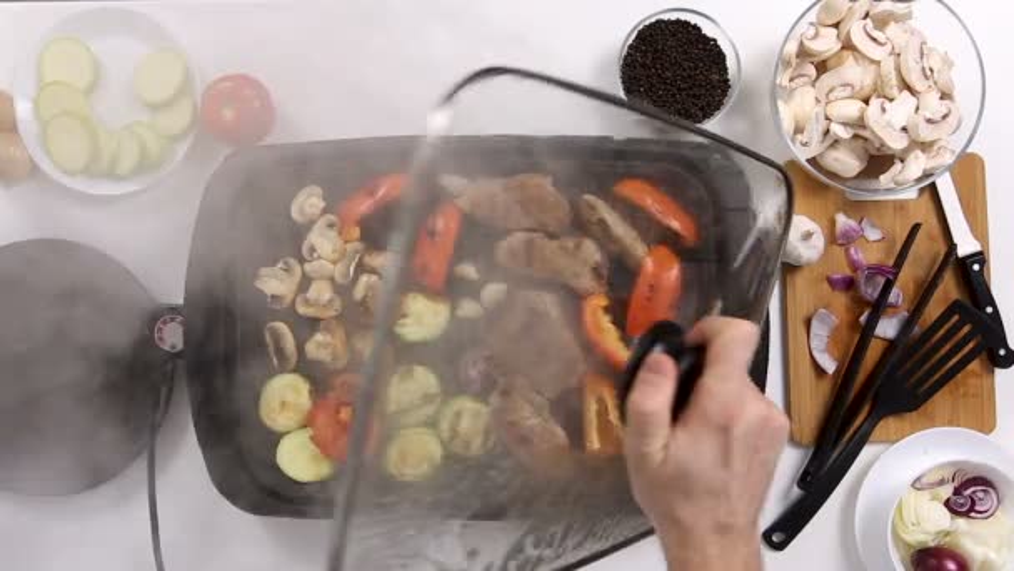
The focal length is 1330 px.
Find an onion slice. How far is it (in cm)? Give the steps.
Location: (823, 339)
Edge pixels: (821, 309), (824, 371)
Span in the image = sqrt((824 - 821)^2 + (371 - 309)^2) = 62 px
Physical span ≈ 6.3 cm
Distance = focal length * physical span / span in the image = 1330 * 6.3 / 62 = 135.1 cm
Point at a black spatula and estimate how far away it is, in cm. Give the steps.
Location: (898, 398)
Edge pixels: (768, 545), (978, 311)
Span in the image = sqrt((978 - 768)^2 + (545 - 311)^2) = 314 px
Physical span ≈ 31.7 cm
Distance = focal length * physical span / span in the image = 1330 * 31.7 / 314 = 134.3 cm
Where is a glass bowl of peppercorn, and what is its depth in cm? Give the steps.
Location: (681, 65)
Edge pixels: (626, 39), (736, 92)
Span in the image = sqrt((736 - 626)^2 + (92 - 39)^2) = 122 px
Physical span ≈ 12.1 cm
Distance = focal length * physical span / span in the image = 1330 * 12.1 / 122 = 131.9 cm
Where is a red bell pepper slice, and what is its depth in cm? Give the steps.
Location: (656, 291)
Edge pixels: (637, 336), (671, 251)
Span in the image = sqrt((671 - 637)^2 + (336 - 251)^2) = 92 px
Physical span ≈ 7.0 cm
Distance = focal length * physical span / span in the image = 1330 * 7.0 / 92 = 101.2 cm
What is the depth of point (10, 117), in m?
1.396
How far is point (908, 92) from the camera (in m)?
1.299
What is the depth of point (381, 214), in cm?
123.2
